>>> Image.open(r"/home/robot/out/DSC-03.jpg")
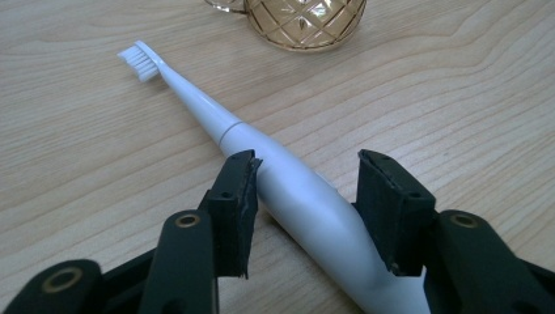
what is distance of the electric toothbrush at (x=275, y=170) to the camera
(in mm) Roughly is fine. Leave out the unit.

95

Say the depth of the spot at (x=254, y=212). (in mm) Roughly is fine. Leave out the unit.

92

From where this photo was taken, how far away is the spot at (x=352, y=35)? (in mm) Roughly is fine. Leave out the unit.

169

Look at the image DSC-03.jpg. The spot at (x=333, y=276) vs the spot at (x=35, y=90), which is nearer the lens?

spot at (x=333, y=276)

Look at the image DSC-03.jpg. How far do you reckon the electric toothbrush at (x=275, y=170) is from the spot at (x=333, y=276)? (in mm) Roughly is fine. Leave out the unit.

47

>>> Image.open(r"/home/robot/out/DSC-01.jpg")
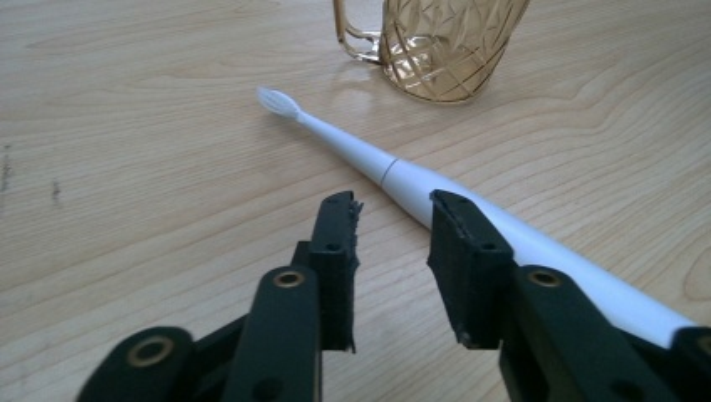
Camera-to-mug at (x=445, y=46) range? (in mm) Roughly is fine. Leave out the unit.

188

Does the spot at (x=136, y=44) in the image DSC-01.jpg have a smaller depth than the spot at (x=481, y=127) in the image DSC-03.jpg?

No.

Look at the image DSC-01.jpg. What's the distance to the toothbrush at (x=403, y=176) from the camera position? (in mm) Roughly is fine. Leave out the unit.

167

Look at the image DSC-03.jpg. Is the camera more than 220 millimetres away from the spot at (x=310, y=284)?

No.

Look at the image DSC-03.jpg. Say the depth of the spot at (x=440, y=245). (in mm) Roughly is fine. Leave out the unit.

63

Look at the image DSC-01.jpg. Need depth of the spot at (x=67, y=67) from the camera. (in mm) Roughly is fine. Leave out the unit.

212

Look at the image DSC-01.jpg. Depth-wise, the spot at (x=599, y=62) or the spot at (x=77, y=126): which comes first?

spot at (x=77, y=126)

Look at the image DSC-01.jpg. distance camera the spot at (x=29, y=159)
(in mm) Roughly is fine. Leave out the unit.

176

